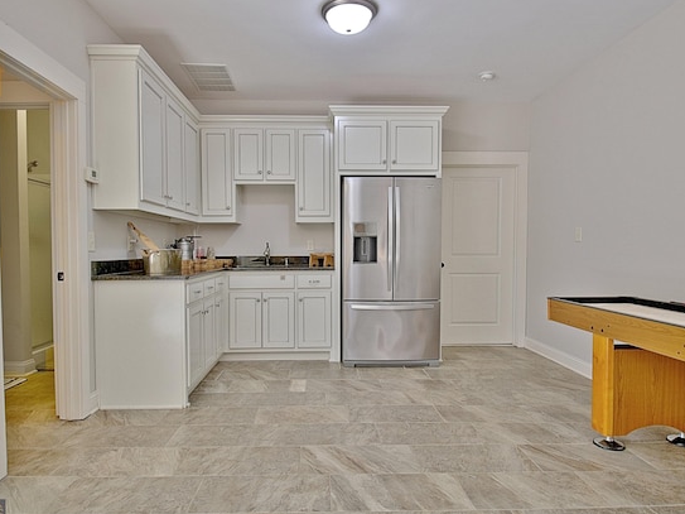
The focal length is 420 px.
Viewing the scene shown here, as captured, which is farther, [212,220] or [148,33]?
[212,220]

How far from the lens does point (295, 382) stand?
11.1 ft

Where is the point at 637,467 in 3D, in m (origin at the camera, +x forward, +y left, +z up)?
(2.10, -1.43, -1.02)

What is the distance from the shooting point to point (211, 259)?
14.1ft

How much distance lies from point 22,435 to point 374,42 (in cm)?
345

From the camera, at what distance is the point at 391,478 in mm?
1978

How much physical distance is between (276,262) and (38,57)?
8.98ft

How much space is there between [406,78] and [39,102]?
2885mm

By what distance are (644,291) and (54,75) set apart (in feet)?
12.8

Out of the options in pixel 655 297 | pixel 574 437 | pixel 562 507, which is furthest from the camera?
pixel 655 297

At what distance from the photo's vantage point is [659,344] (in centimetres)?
184

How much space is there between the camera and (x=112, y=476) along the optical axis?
1950mm

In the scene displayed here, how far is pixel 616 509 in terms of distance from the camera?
1.77 metres

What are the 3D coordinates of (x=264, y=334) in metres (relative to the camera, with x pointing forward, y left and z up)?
(3.97, 0.74, -0.72)

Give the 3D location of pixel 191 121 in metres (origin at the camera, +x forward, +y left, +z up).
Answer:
(3.88, 1.40, 1.24)

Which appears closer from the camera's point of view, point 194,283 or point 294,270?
point 194,283

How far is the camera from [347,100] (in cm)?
443

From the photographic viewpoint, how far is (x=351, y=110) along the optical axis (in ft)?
12.7

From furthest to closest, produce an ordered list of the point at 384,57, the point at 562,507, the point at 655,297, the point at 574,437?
the point at 384,57 > the point at 655,297 > the point at 574,437 > the point at 562,507

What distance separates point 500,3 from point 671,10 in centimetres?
109

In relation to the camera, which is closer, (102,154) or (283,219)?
(102,154)

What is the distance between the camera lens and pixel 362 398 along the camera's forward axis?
9.95ft

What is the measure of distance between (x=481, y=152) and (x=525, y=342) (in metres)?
2.08
